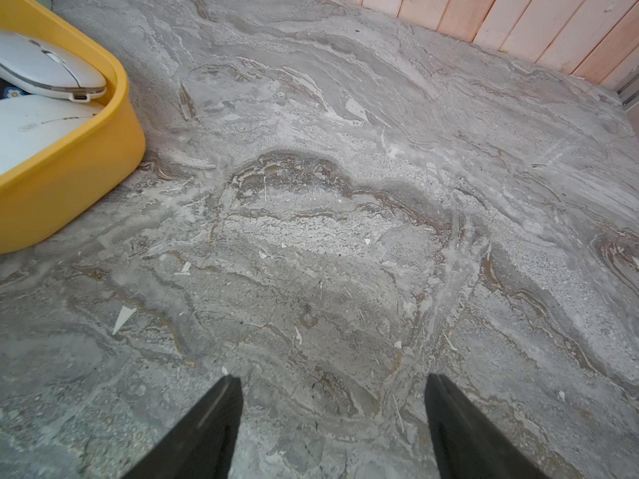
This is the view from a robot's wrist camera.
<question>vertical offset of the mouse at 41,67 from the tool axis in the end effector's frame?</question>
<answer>10.3 cm up</answer>
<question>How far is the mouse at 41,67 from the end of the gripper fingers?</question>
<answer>27.8 cm</answer>
